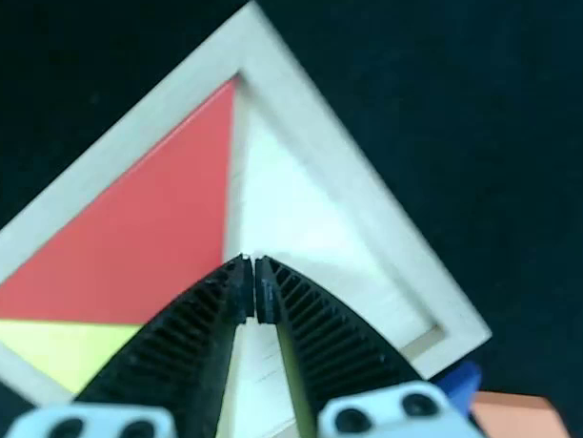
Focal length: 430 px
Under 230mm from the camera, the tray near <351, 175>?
yes

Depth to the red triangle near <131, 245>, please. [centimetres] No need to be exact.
13cm

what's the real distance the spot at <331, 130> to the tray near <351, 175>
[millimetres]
15mm

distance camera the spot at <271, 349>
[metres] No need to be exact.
0.15m

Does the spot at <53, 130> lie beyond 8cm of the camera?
yes

